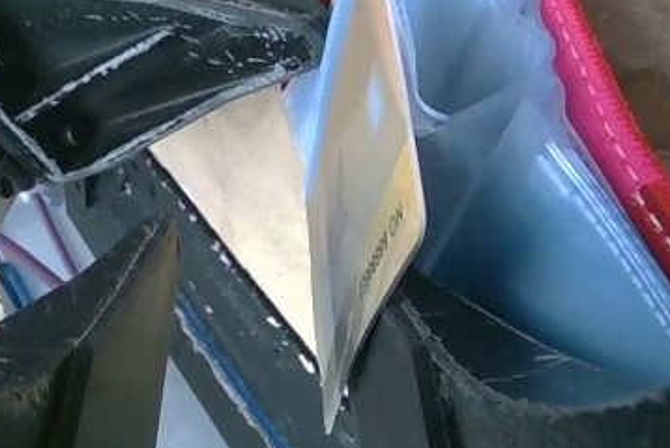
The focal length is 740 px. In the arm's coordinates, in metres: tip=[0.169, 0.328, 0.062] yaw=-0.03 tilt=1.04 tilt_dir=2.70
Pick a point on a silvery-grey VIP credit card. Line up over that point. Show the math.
Silvery-grey VIP credit card: at (365, 210)
Spot straight below the gripper: (427, 163)
Offset right in the picture ~ 0.032 m (measured parallel to the ground, though from here the point appears left of the landing spot)
Offset up in the picture ~ 0.024 m (measured parallel to the ground, though from here the point appears below the landing spot)
Picture right, in the arm's axes = (cos(yaw), sin(yaw)) = (cos(-0.03), sin(-0.03)) = (1.000, -0.030)
Picture up, in the arm's axes = (-sin(yaw), cos(yaw)) = (0.030, 1.000)
Move = offset right * picture right + offset up * picture up = 0.032 * (1.000, -0.030) + 0.024 * (0.030, 1.000) = (0.033, 0.023) m
New position = tip + move = (0.169, 0.328) + (0.033, 0.023) = (0.202, 0.351) m
Distance to move = sqrt(0.033**2 + 0.023**2) = 0.040 m
Lined up to begin with (within 0.02 m)? 0.040 >= 0.02, so no
